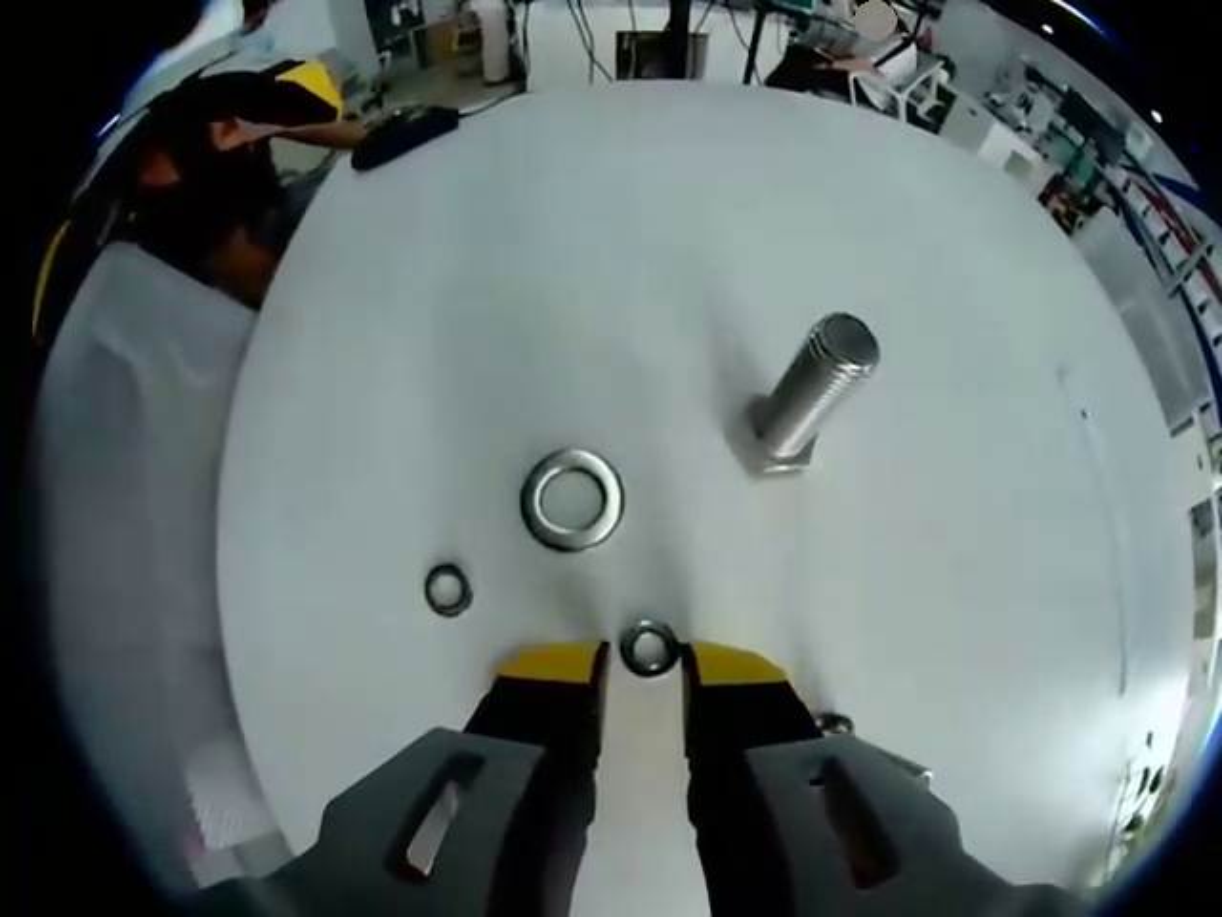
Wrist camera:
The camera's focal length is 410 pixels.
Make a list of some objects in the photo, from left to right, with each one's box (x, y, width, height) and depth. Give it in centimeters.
- silver metal washer: [521, 449, 103, 103]; 13.3 cm
- silver metal bolt: [750, 313, 130, 157]; 8.3 cm

